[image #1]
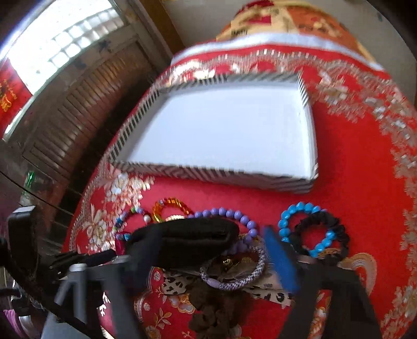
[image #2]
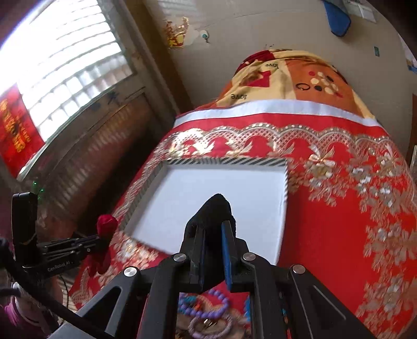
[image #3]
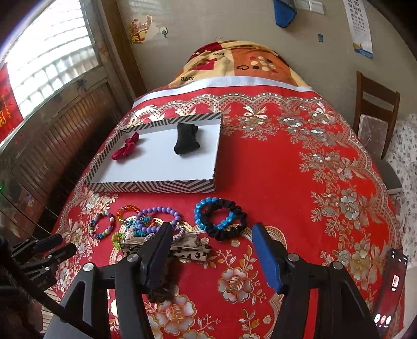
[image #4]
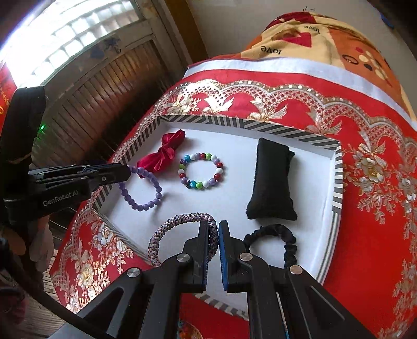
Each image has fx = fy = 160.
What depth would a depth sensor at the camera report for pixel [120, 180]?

16.2 cm

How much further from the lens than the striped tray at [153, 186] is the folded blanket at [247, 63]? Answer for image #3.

23.5 cm

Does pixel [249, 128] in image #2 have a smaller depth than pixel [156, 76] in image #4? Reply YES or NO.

YES

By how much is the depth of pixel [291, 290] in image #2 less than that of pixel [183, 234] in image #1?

7.5 cm

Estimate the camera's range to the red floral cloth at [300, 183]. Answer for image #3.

25.3 cm

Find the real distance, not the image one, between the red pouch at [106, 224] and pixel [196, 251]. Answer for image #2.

19.1 cm

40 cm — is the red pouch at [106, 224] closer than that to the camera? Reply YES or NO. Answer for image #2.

YES

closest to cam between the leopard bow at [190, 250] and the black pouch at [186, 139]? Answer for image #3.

the leopard bow

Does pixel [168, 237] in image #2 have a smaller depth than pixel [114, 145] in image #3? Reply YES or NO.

YES

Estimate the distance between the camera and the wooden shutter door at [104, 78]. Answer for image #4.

33.2 cm

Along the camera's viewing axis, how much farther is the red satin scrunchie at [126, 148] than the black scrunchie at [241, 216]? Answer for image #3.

15.9 cm

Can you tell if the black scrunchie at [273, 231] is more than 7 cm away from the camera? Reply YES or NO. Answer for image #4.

YES

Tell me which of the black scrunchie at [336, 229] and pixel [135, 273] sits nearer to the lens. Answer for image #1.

pixel [135, 273]

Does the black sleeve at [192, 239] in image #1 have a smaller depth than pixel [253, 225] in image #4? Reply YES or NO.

YES

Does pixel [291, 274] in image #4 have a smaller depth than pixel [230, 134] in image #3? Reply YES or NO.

YES

